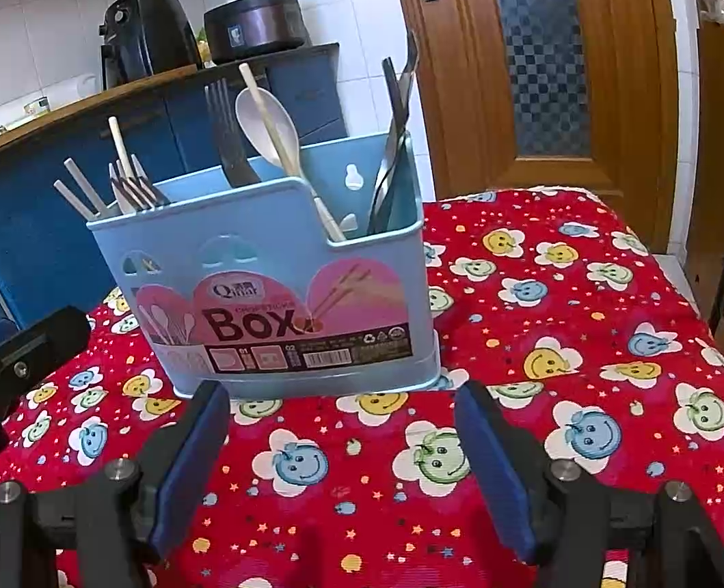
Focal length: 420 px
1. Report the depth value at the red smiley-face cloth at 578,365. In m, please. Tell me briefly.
It's 0.235 m away.
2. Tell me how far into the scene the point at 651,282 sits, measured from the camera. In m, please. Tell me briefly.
That's 0.272 m.
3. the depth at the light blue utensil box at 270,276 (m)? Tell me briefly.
0.207 m from the camera.
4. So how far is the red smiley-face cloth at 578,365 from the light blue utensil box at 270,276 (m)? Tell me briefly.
~0.191 m
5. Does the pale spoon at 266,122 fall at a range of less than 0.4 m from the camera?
yes
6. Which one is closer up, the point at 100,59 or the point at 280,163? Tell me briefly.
It's the point at 280,163.
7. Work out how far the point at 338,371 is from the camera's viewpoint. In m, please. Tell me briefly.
About 0.244 m from the camera.
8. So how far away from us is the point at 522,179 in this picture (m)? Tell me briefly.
1.306 m from the camera.
